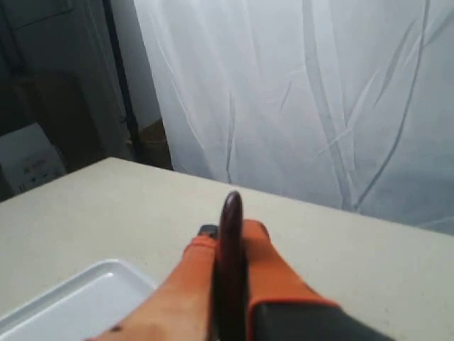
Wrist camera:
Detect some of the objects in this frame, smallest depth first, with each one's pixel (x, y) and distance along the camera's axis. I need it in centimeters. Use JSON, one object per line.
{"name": "white tray", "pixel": [91, 302], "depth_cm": 37.2}
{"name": "white plastic sheet", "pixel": [348, 105], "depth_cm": 53.3}
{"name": "black metal pole", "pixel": [141, 155], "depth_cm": 92.2}
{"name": "brown cardboard box", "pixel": [153, 137], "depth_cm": 93.3}
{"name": "white cardboard box", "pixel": [28, 160], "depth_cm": 132.4}
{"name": "brown cardboard box", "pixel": [56, 101], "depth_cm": 157.4}
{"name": "black metal pole", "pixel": [14, 59], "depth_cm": 197.2}

